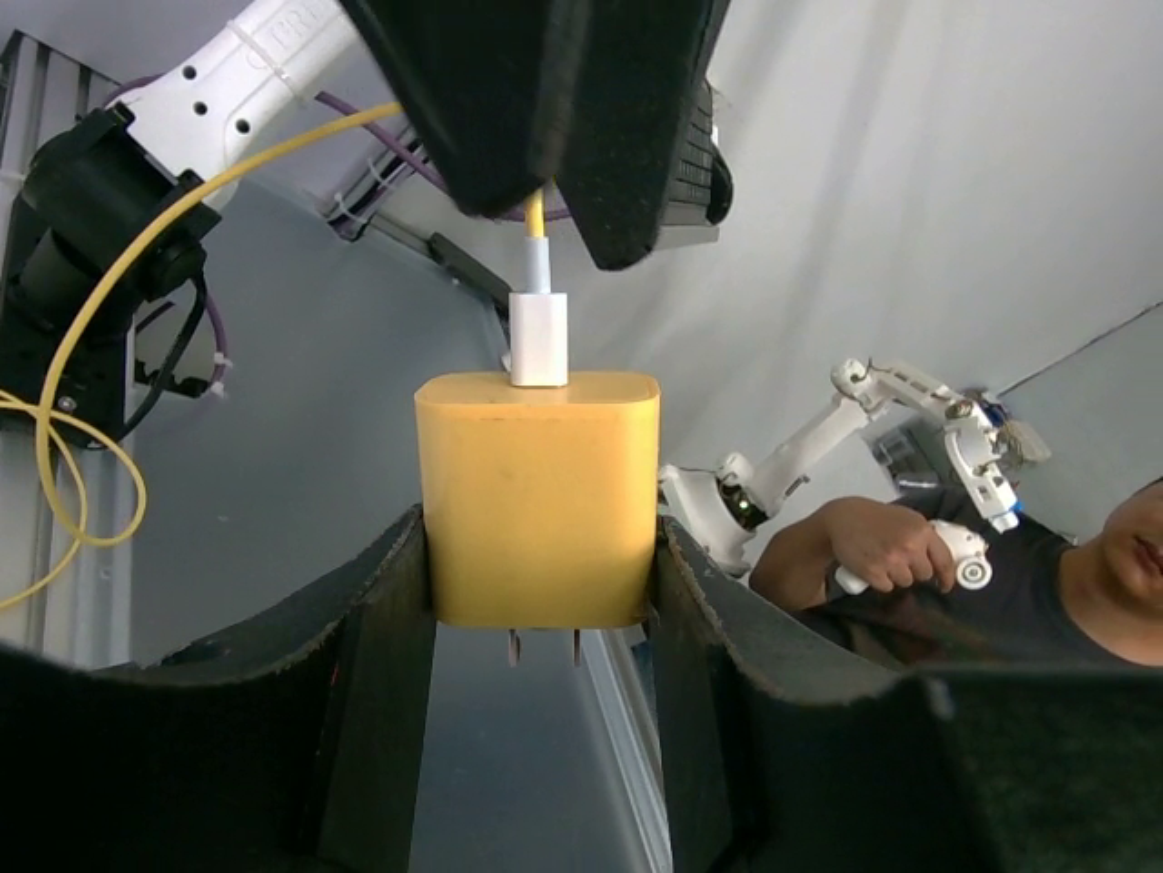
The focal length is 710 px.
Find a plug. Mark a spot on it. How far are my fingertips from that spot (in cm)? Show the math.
Where the fingertips would meet: pixel (550, 525), depth ~ 14.9 cm
Plug: pixel (536, 491), depth ~ 11.7 cm
Forward = object depth - fingertip depth = 11.7 - 14.9 = -3.2 cm
Right of the fingertips ~ -0.1 cm
Down from the fingertips ~ -0.9 cm
Straight-line distance = sqrt(forward**2 + right**2 + down**2) = sqrt((-3.2)**2 + (-0.1)**2 + (-0.9)**2) = 3.3 cm
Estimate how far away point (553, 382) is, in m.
0.12
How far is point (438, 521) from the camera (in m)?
0.12
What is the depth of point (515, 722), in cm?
58.0
